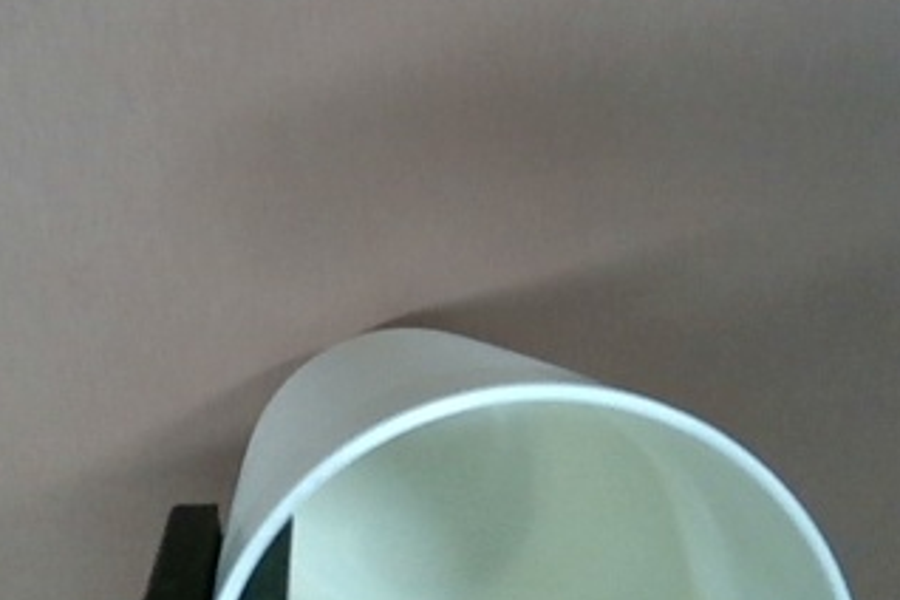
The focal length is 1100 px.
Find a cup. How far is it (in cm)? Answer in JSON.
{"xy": [485, 502], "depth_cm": 20.3}
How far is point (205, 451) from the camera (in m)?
0.21
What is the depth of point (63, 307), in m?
0.21
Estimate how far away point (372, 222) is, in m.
0.21
